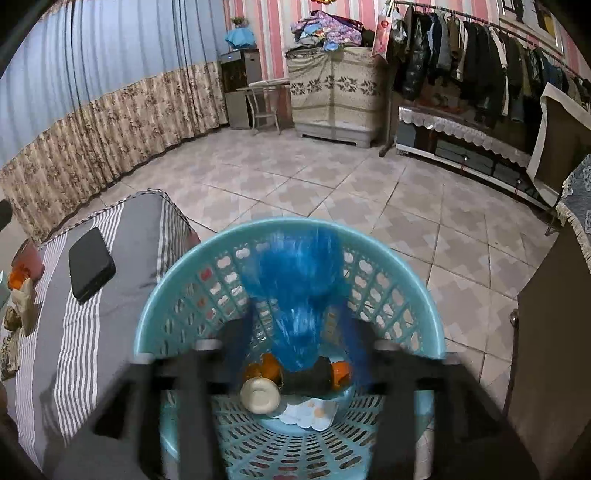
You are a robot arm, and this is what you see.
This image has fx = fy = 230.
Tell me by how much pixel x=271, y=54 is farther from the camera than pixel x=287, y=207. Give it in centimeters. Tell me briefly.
It's 77.9 centimeters deeper.

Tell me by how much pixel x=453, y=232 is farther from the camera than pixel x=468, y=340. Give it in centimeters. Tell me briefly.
It's 37.9 centimeters deeper.

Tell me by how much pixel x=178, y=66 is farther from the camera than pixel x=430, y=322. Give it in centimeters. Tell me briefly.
It's 156.7 centimeters deeper.

